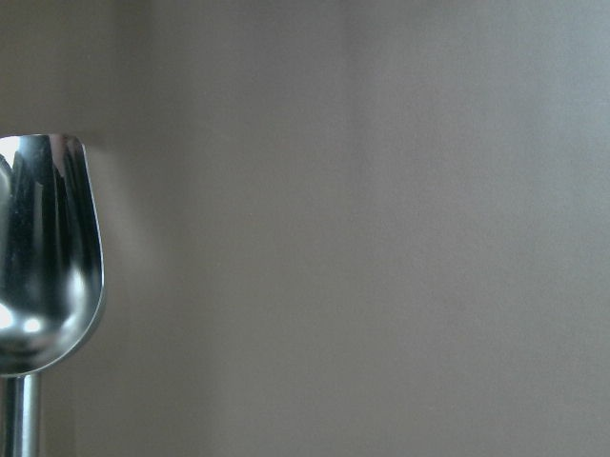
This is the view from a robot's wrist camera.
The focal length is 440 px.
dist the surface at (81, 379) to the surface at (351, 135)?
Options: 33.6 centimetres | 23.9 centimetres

23.9 centimetres

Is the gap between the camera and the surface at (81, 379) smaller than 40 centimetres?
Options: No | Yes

Yes

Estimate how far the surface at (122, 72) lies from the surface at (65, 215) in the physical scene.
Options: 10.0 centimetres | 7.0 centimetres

10.0 centimetres

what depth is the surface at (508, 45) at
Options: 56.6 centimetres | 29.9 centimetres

29.9 centimetres

